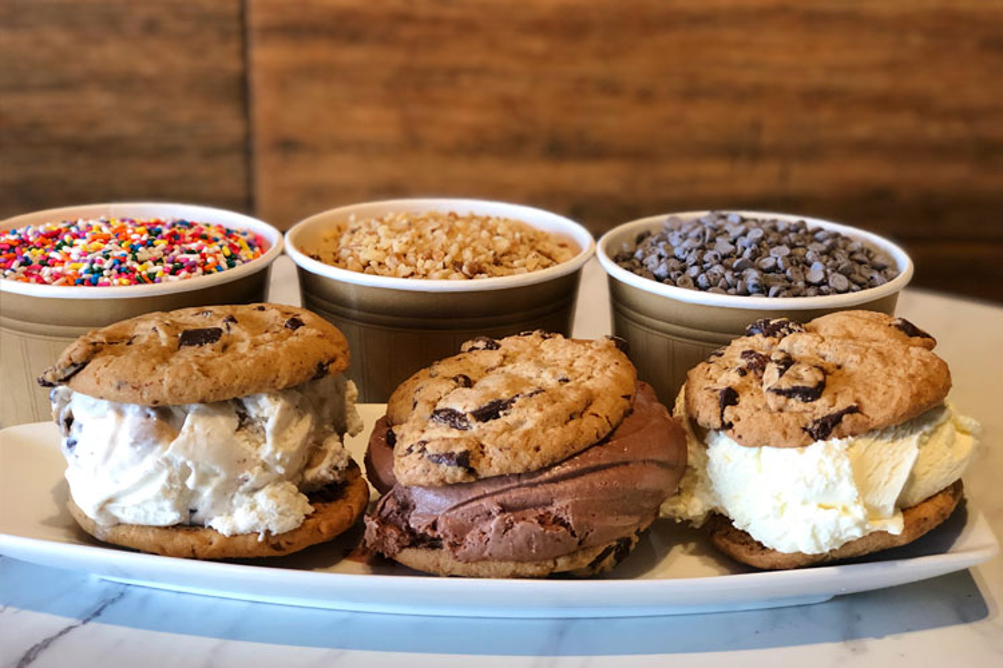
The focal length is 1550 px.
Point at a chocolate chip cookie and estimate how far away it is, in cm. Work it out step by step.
Position in the image: (202, 354)
Edges: (39, 378), (347, 344)
Apparent size = √((347 - 39)² + (378 - 344)²) = 310 px
Actual size ≈ 8.6 cm
Distance = focal length · actual size / apparent size = 1550 · 8.6 / 310 = 43.0 cm
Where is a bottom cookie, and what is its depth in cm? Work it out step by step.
Position in the image: (241, 545)
Edges: (83, 529), (364, 511)
Apparent size = √((364 - 83)² + (529 - 511)²) = 282 px
Actual size ≈ 7.8 cm
Distance = focal length · actual size / apparent size = 1550 · 7.8 / 282 = 42.9 cm
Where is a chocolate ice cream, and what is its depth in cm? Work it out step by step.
Position in the image: (534, 496)
Edges: (365, 533), (684, 466)
Apparent size = √((684 - 365)² + (533 - 466)²) = 326 px
Actual size ≈ 8.7 cm
Distance = focal length · actual size / apparent size = 1550 · 8.7 / 326 = 41.4 cm
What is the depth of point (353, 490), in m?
0.45
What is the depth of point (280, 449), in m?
0.43
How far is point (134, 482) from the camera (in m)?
0.42
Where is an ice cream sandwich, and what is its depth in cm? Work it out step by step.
Position in the image: (210, 432)
Edges: (55, 418), (357, 432)
Apparent size = √((357 - 55)² + (432 - 418)²) = 302 px
Actual size ≈ 8.3 cm
Distance = focal length · actual size / apparent size = 1550 · 8.3 / 302 = 42.6 cm
